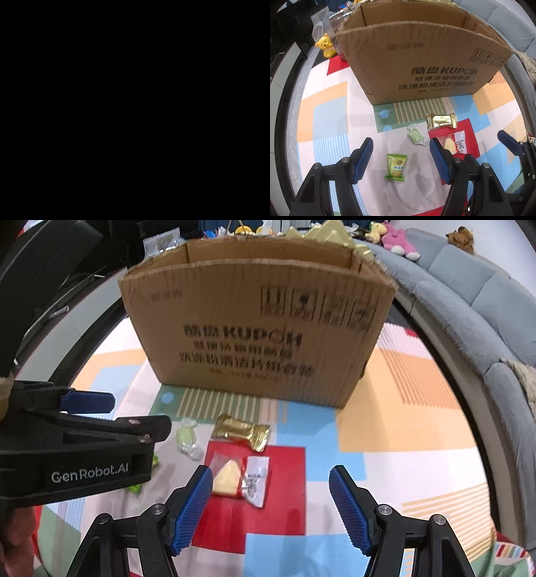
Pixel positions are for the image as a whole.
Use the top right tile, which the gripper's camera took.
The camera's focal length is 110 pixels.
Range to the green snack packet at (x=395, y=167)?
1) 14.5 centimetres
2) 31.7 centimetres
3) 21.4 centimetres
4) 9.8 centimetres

1

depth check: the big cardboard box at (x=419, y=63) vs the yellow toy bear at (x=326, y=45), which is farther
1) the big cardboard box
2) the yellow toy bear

2

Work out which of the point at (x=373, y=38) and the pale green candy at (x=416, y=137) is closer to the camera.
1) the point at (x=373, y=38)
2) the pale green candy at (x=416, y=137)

1

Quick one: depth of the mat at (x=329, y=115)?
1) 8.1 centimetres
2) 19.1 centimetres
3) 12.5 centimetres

2

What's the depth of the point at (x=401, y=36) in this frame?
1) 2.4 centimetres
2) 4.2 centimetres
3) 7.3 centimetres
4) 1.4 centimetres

3

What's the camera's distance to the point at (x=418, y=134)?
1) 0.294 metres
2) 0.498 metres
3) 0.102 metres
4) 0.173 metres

4

